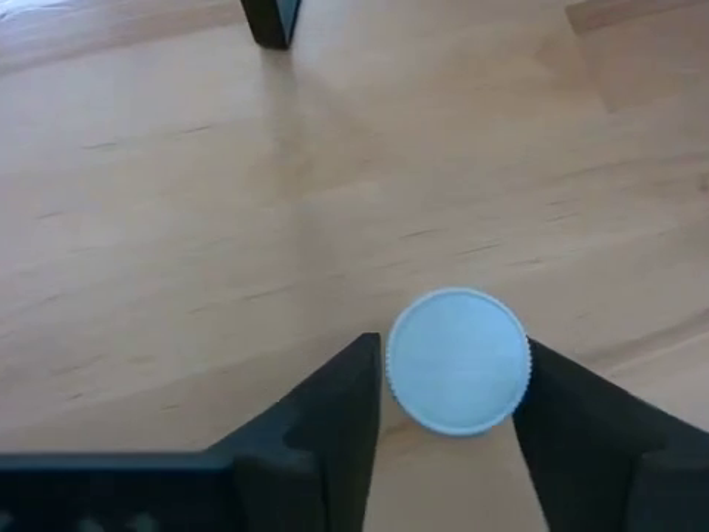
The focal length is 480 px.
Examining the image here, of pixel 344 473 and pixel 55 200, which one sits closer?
pixel 344 473

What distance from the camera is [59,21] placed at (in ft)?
0.526

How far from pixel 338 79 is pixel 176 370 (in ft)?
0.327

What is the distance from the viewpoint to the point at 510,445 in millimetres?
126

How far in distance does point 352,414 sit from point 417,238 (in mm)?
77

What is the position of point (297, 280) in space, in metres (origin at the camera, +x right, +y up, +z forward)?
(-0.016, -0.004, 0.139)

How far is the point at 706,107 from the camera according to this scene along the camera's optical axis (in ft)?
0.484

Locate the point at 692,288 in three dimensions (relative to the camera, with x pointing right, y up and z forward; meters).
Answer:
(0.102, -0.007, 0.134)

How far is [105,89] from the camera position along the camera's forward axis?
0.155 meters

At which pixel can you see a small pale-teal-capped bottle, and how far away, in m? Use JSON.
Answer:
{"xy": [457, 362], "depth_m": 0.077}

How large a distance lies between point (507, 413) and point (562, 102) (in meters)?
0.114

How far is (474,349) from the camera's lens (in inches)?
3.06

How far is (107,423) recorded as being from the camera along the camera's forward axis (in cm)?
13.2

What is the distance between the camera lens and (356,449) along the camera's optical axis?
0.076 meters

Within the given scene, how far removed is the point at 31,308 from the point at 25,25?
0.090 metres

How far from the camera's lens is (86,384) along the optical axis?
0.135 m

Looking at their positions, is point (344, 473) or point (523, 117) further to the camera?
point (523, 117)
